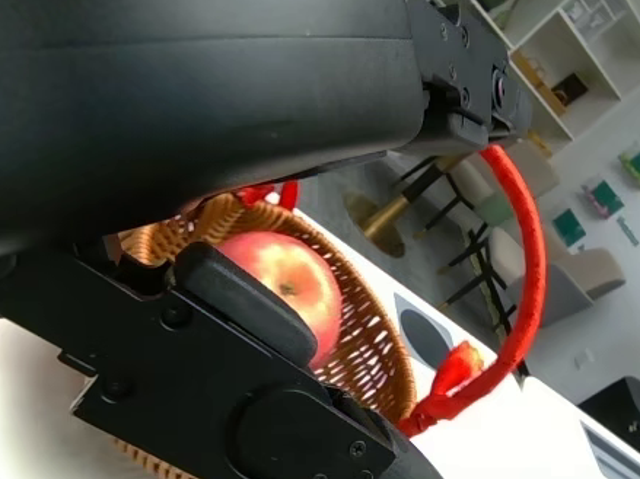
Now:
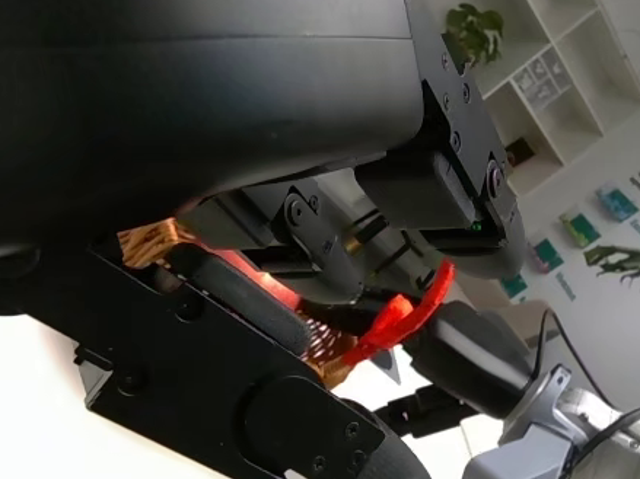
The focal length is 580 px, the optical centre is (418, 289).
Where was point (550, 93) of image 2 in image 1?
[603, 21]
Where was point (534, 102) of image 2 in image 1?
[586, 33]
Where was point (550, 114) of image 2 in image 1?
[604, 44]
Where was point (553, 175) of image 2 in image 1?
[609, 111]
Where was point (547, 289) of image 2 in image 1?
[607, 235]
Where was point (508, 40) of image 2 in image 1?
out of view
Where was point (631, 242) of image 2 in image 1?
out of view
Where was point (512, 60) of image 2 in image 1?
out of view
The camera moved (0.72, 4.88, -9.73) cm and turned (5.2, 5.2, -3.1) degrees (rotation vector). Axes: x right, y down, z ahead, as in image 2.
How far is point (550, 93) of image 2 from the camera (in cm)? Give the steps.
Match in image 1: (603, 21)
Lens distortion: small
Without the rotation = (603, 21) rotated by (-5.2, -5.2, 3.1) degrees = (553, 96)
Disparity in x = 553 - 550 = 3 px, too small to triangulate
Depth by eye ≈ 391.7 cm
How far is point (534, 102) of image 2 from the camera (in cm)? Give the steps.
Match in image 1: (586, 33)
Lens distortion: small
Without the rotation = (586, 33) rotated by (-5.2, -5.2, 3.1) degrees = (537, 106)
Disparity in y = 106 - 102 = 4 px, too small to triangulate
Depth by eye ≈ 394.2 cm
